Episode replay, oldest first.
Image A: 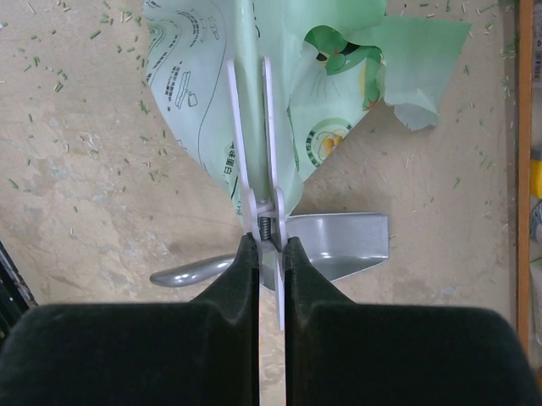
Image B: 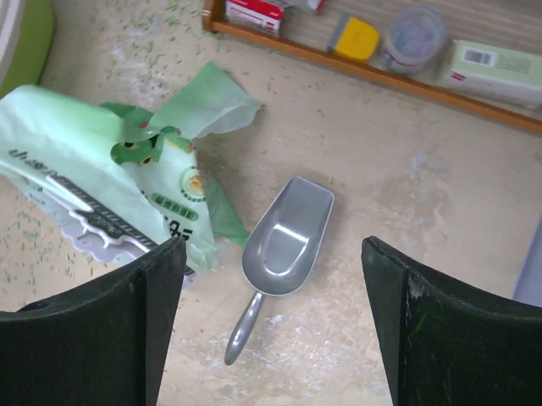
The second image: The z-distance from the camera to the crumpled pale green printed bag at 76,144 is twelve inches.
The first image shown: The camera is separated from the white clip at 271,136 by six inches.
